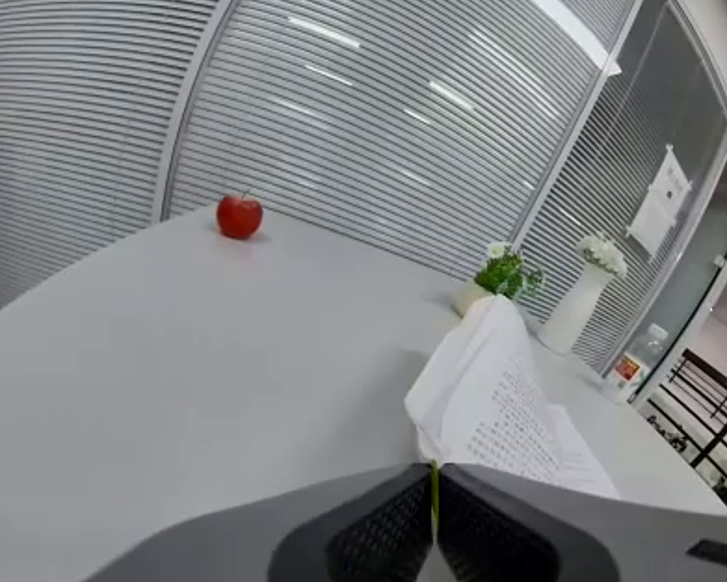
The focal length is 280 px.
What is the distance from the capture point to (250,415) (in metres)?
0.196

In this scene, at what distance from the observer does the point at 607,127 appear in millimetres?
760

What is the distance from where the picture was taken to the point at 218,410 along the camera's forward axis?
0.191 metres

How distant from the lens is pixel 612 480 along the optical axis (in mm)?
201

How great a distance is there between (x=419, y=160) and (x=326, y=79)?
35.5 centimetres

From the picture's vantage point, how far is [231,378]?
22.4 centimetres

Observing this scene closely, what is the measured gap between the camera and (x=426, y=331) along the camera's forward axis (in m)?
0.436

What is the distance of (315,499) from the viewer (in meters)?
0.075

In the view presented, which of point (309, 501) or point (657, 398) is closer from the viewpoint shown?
point (309, 501)

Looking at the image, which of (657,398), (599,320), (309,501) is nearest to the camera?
(309,501)

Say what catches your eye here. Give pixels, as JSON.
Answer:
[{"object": "curled pages", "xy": [501, 400]}]

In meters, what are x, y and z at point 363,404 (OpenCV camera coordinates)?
(-0.003, 0.102, 0.242)

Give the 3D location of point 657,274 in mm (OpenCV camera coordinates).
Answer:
(1634, -151, 1052)

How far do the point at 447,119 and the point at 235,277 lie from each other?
753 millimetres

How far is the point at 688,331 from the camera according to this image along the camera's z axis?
1.294m

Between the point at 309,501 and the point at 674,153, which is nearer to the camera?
the point at 309,501

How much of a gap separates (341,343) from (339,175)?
639 millimetres

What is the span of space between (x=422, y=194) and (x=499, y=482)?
34.66 inches
